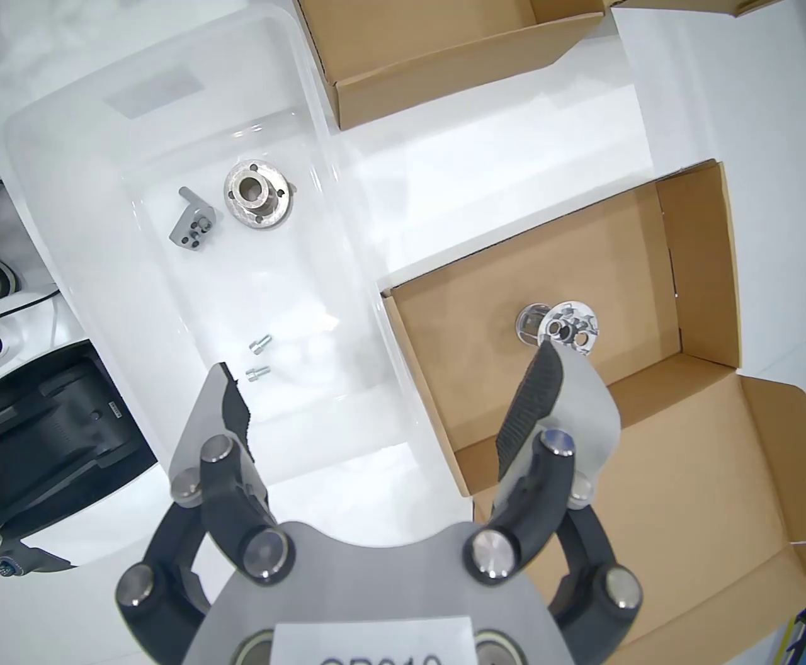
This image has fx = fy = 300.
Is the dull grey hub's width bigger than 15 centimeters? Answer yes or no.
No

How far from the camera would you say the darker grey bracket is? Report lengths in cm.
Approximately 26.0 centimeters

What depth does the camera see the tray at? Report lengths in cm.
Approximately 25.4 centimeters

